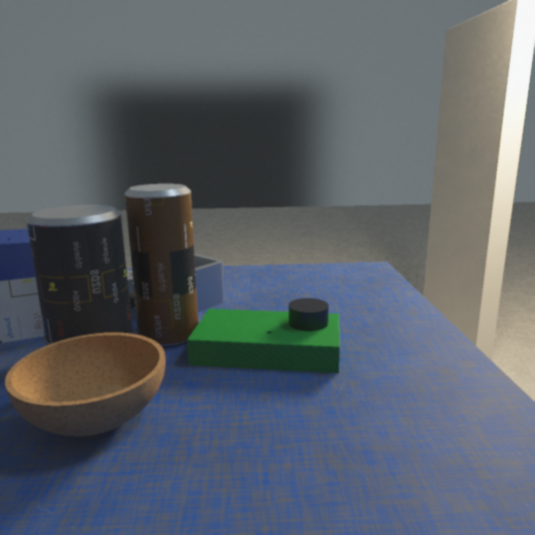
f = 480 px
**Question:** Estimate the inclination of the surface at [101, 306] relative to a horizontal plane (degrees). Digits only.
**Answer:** 90

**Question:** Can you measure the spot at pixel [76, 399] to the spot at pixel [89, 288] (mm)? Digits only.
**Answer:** 78

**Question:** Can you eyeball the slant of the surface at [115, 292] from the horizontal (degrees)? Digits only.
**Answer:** 90

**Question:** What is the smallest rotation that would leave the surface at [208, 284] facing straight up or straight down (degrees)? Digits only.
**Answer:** 90

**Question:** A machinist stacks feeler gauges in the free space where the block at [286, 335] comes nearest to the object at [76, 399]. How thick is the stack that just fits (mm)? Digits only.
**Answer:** 41

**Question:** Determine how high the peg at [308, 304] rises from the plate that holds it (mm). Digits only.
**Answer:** 16

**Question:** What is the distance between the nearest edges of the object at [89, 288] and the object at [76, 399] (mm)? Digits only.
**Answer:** 9

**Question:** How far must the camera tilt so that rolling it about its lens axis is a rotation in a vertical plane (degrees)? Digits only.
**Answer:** 17

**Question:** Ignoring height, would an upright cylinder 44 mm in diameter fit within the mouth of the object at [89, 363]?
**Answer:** yes

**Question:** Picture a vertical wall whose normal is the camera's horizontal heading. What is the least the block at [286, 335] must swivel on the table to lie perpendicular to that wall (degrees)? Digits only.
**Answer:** 82

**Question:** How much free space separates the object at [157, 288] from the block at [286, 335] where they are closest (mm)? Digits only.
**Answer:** 6

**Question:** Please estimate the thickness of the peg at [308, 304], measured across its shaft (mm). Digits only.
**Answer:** 33

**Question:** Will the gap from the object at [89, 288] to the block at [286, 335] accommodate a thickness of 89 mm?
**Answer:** no

